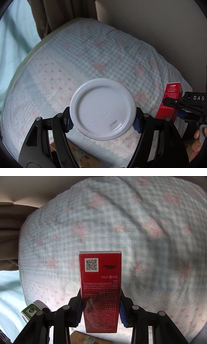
The distance of the spot at pixel (151, 300) from the red carton located at (100, 286) is about 18.7 centimeters.
Measured in 3D, the distance from the spot at pixel (135, 223) to the spot at pixel (135, 208) is 4.1 centimeters.
The red carton located at (100, 286) is at a depth of 8.5 centimeters.
Seen from the camera, the spot at pixel (111, 270) lies at a depth of 8.4 centimeters.
The segment joining the spot at pixel (145, 210) and the spot at pixel (21, 270) has a length of 71.1 centimeters.
Of the spot at pixel (151, 300) and the spot at pixel (91, 297), the one nearer the lens is the spot at pixel (91, 297).
